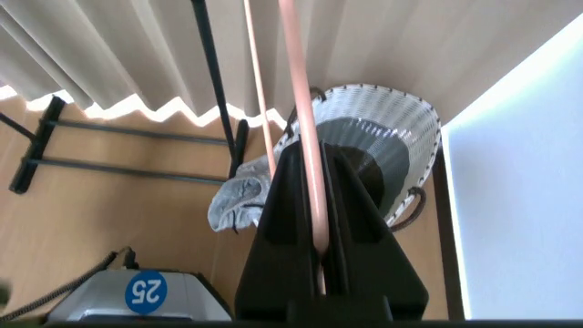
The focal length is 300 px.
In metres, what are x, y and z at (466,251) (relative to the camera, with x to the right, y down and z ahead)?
(0.600, 0.294, 0.997)

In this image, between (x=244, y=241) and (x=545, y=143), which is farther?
(x=244, y=241)

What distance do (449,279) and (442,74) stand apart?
2.368 ft

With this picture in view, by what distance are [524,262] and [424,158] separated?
0.39 metres

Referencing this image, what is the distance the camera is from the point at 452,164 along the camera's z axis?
103.8cm

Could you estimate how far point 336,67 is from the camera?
92.3 cm

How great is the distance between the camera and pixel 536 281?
0.74 metres

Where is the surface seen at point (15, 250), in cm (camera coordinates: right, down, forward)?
(-86.6, 26.8, 92.1)

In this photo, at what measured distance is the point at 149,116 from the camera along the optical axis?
1.10 meters

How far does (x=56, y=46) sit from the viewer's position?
0.77 m

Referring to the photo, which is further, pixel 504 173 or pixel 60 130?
pixel 60 130

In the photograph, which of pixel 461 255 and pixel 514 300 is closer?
pixel 514 300

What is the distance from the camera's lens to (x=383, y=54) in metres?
0.88

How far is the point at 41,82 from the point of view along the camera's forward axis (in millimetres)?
958

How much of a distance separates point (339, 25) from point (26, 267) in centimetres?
117.9

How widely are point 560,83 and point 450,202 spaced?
51.8cm

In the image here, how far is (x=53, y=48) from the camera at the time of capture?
0.77m

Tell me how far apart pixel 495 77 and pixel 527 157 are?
23.2 cm

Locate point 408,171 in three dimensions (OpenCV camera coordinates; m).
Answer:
(0.327, 0.018, 0.816)

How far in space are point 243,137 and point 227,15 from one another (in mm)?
469

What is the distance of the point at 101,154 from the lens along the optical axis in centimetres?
103.8
